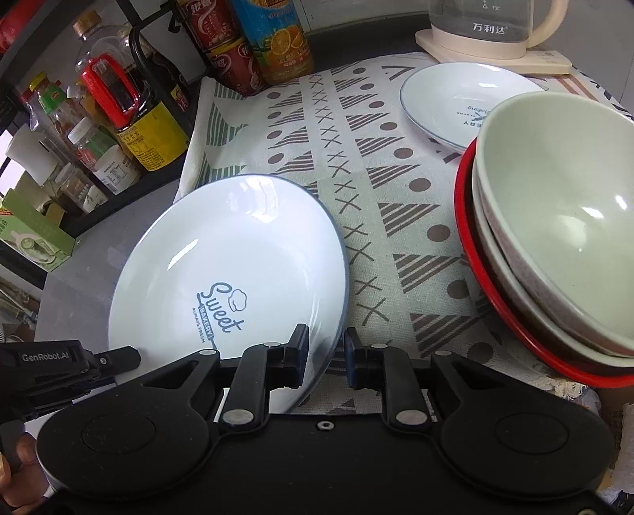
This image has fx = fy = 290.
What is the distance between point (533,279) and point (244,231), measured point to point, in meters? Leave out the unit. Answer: 0.18
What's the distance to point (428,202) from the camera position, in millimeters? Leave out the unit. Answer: 218
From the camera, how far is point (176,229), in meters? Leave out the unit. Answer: 0.21
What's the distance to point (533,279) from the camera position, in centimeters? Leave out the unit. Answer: 8
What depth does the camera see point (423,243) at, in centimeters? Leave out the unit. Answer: 21
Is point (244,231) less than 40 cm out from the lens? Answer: Yes
